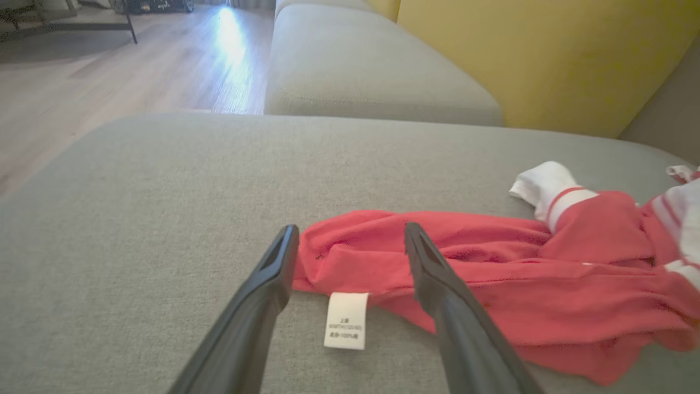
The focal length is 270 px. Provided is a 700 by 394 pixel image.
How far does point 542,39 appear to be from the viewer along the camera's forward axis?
0.58 metres

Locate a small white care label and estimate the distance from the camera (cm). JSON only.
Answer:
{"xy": [346, 328], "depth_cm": 15.4}

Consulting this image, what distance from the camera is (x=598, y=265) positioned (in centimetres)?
16.4

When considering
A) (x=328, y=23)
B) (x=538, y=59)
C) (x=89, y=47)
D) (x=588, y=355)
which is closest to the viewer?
(x=588, y=355)

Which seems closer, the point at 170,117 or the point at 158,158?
the point at 158,158

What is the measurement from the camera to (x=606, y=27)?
480mm

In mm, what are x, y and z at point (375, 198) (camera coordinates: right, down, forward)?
(24, -9, 254)

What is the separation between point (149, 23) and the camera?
1979 mm

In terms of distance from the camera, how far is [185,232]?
0.21 metres

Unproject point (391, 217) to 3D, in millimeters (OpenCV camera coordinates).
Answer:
(30, 6, 194)

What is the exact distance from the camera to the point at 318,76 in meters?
0.56

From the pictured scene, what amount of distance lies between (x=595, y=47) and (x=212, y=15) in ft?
9.99

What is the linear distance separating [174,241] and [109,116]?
1.18 meters

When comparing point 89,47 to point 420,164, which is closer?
point 420,164

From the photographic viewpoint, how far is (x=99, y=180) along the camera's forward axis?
0.24m

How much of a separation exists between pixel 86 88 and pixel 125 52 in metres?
0.55

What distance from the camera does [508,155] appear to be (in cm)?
35.1

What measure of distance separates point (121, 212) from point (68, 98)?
1370mm
